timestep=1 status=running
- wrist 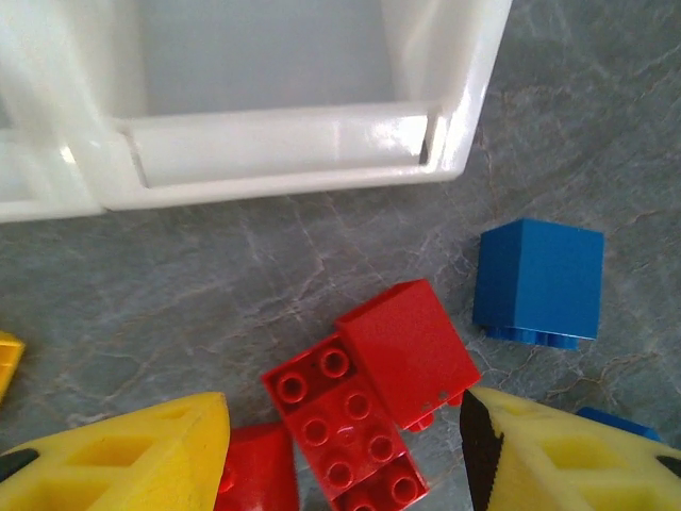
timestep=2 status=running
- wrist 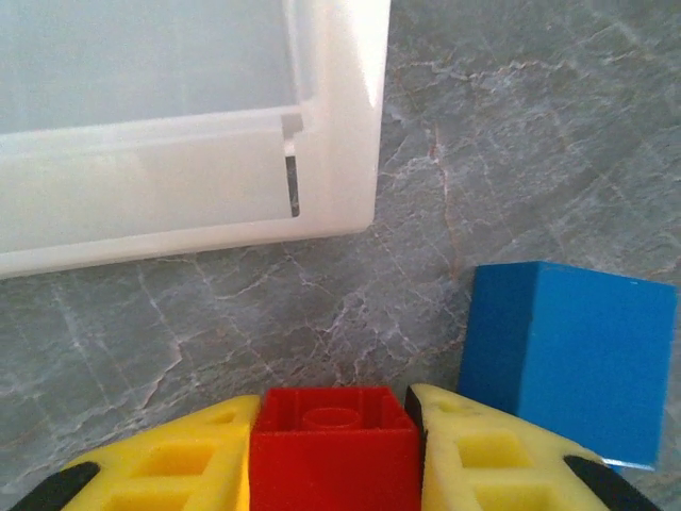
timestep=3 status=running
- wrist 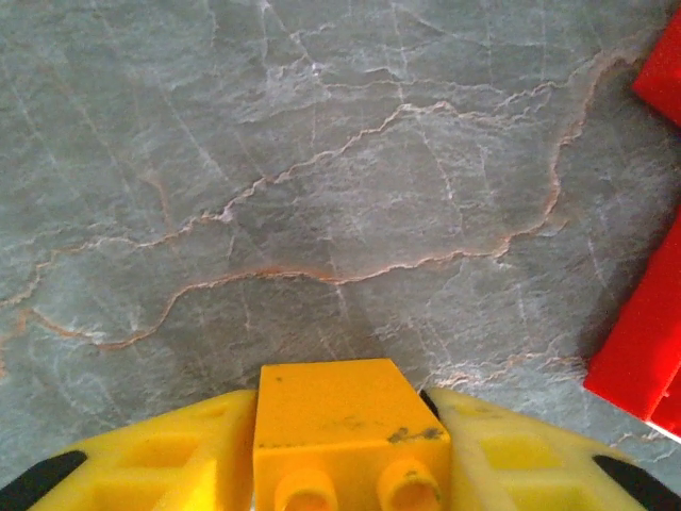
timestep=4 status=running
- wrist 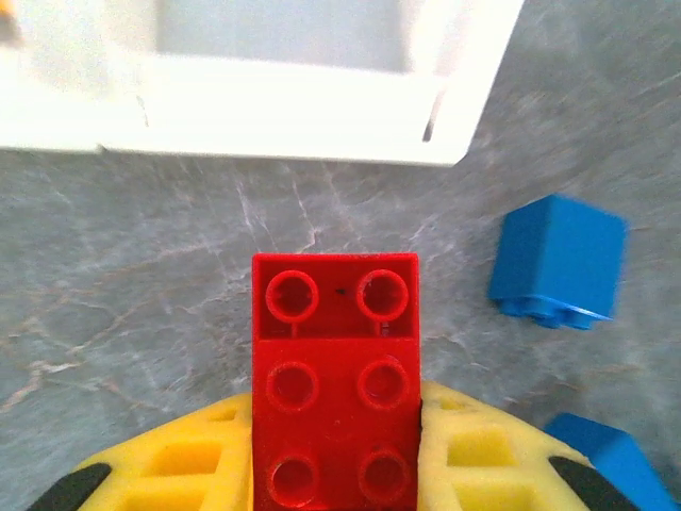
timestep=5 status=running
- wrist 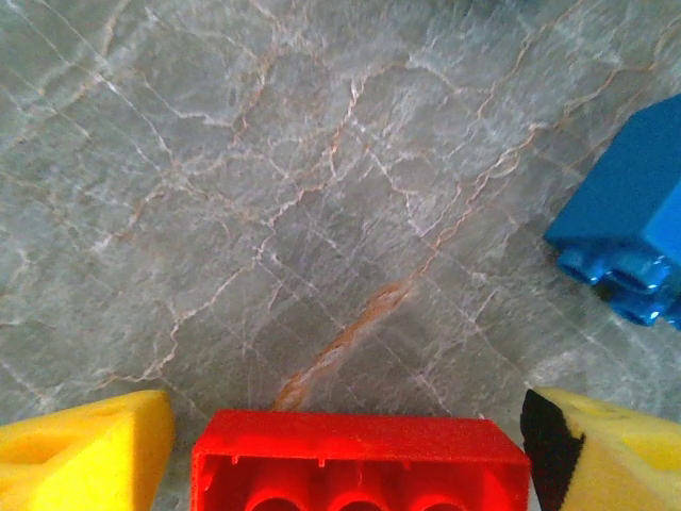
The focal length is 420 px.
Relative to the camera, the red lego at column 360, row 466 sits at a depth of 84 mm.
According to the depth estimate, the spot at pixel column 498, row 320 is 101 mm from the camera.
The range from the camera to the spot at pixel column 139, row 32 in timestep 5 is 97 mm.
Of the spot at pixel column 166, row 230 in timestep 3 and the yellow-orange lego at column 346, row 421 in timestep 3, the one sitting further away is the spot at pixel column 166, row 230 in timestep 3.
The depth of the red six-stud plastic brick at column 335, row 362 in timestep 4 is 76 mm.
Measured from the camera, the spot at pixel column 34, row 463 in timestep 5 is 73 mm away.
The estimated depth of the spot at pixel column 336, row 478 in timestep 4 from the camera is 75 mm.
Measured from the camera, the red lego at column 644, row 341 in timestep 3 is 98 mm away.
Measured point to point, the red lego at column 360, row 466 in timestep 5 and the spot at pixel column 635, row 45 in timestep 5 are 118 mm apart.
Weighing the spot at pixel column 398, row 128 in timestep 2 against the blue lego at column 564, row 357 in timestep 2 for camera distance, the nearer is the blue lego at column 564, row 357 in timestep 2.
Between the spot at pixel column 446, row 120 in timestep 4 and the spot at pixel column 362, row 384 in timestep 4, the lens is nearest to the spot at pixel column 362, row 384 in timestep 4.
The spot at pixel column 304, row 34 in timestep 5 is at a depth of 98 mm.
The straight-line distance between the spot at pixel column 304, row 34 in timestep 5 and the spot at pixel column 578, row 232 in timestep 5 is 76 mm.
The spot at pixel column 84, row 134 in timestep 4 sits 122 mm from the camera.
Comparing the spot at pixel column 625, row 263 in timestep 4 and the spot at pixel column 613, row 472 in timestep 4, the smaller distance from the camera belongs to the spot at pixel column 613, row 472 in timestep 4.
